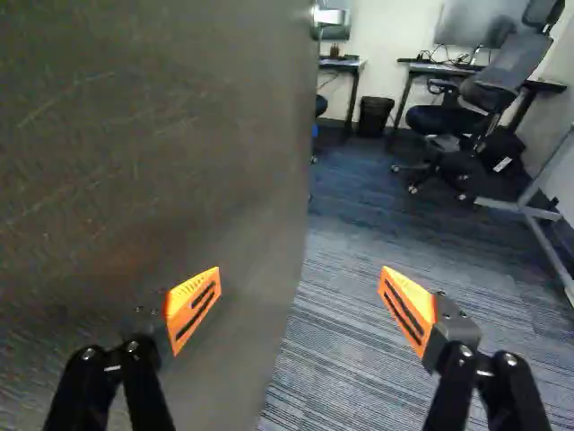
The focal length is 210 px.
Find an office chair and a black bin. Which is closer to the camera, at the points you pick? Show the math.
Office chair: at (483, 90), depth ≈ 129.7 cm
Black bin: at (376, 117), depth ≈ 245.0 cm
Comparison: 129.7 < 245.0
Closer to the camera: office chair
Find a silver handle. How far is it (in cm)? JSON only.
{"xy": [329, 16], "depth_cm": 43.3}
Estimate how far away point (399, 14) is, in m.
2.020
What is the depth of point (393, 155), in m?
2.246
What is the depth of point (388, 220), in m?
1.464
